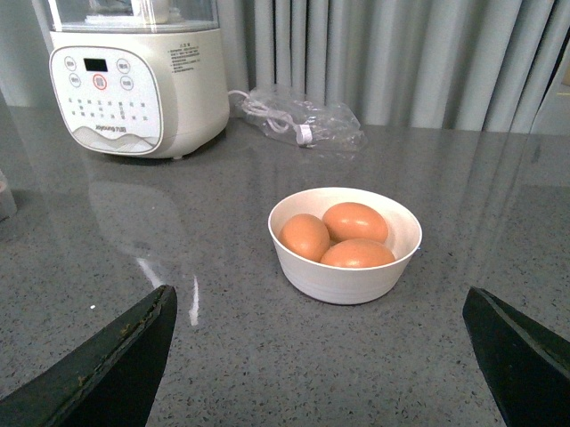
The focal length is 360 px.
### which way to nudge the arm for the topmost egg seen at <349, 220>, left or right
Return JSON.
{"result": "right"}

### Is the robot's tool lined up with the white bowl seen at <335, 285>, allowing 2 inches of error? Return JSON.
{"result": false}

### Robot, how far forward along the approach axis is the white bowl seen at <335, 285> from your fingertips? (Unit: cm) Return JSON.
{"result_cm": 10.9}

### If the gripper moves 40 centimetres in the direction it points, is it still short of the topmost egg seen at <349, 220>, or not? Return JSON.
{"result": false}

